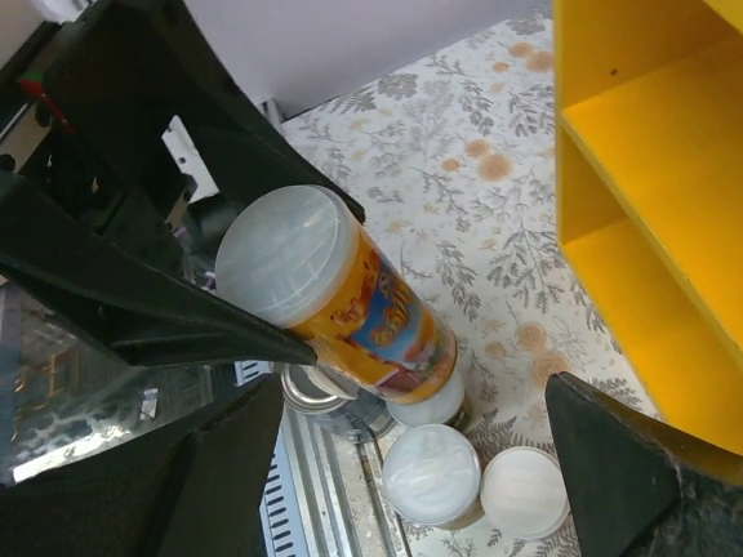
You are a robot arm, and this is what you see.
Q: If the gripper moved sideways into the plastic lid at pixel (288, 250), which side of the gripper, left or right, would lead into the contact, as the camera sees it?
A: Left
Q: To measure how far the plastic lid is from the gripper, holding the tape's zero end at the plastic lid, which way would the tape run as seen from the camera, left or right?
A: Right
